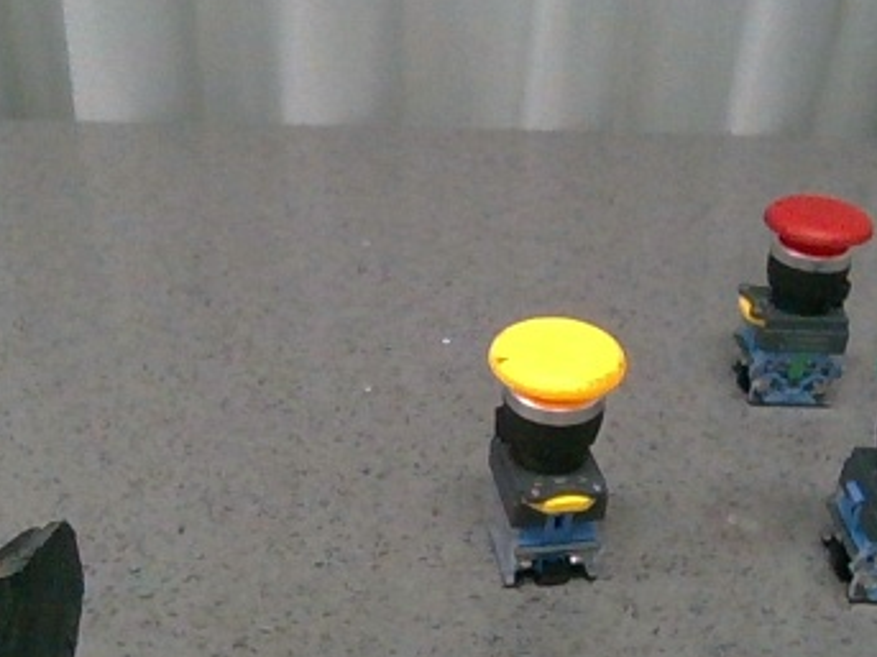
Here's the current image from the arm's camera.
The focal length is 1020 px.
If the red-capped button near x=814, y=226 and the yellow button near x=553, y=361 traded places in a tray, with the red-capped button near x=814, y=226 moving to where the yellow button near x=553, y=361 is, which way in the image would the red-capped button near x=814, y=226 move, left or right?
left
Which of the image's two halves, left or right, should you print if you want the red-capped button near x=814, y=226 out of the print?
left
